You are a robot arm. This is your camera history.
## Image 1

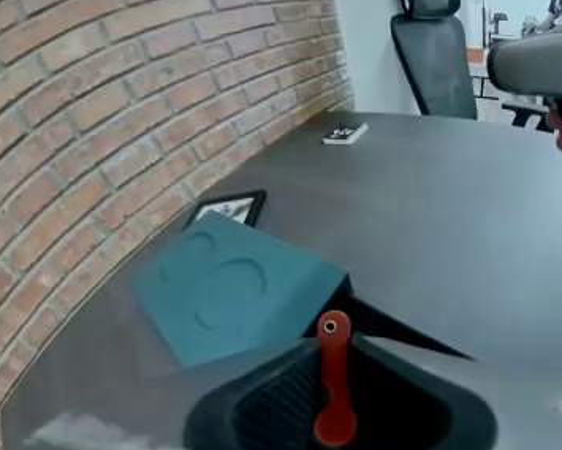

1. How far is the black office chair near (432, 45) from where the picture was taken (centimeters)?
53.0 cm
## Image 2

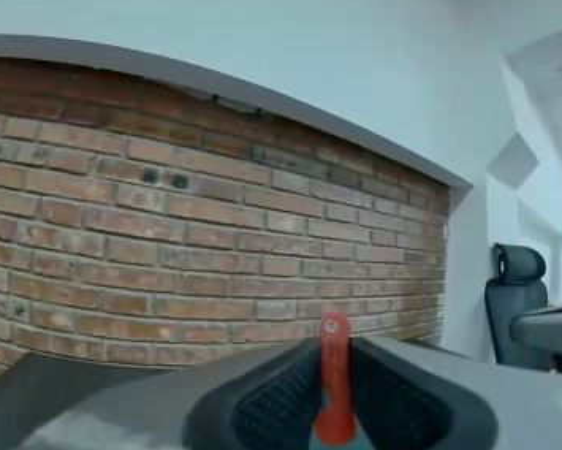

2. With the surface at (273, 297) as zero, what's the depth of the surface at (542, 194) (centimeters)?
53.9 cm
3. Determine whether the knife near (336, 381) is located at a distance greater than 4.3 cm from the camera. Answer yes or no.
Yes
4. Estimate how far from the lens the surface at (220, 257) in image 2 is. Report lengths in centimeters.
57.7 cm
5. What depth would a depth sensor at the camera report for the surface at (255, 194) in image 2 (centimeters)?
61.5 cm
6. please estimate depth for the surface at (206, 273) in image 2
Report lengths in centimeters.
56.2 cm
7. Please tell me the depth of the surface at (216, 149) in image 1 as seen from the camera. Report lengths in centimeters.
53.6 cm
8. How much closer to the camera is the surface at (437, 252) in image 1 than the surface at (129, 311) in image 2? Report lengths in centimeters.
25.3 cm
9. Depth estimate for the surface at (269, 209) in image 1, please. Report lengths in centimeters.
41.6 cm
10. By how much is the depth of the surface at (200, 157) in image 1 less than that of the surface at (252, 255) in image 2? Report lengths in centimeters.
8.5 cm
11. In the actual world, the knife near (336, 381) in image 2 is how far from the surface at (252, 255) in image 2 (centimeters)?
51.3 cm
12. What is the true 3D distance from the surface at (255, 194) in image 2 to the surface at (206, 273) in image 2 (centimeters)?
22.9 cm
